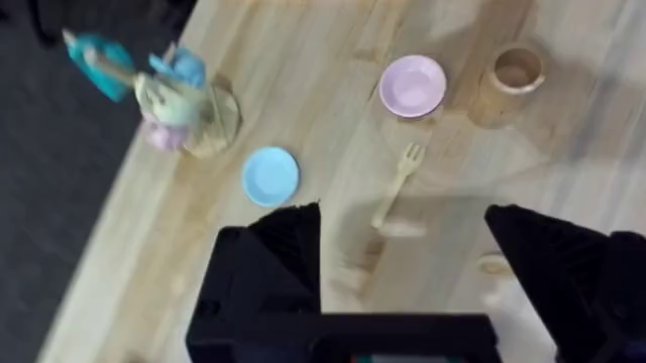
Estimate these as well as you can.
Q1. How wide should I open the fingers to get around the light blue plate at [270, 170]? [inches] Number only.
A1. 3.1

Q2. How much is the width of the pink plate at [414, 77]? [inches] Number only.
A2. 3.1

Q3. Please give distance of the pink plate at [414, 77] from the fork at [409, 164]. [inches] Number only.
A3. 4.4

